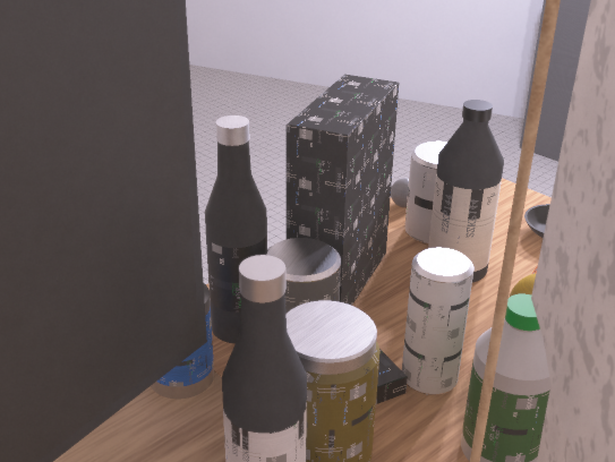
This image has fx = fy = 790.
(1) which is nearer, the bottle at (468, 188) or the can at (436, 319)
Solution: the can
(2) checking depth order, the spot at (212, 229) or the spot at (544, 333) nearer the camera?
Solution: the spot at (544, 333)
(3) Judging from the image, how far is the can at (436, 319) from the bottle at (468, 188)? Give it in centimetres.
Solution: 19.9 cm
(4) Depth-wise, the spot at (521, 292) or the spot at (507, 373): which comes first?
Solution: the spot at (507, 373)
